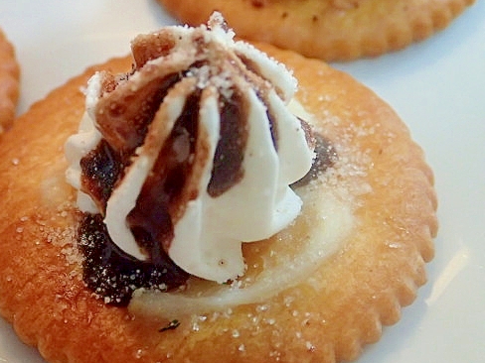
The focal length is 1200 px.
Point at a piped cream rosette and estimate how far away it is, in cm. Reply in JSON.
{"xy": [215, 153], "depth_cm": 11.7}
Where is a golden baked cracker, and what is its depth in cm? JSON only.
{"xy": [234, 334], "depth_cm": 12.1}
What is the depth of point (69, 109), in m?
0.15
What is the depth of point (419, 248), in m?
0.13
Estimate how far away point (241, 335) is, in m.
0.12
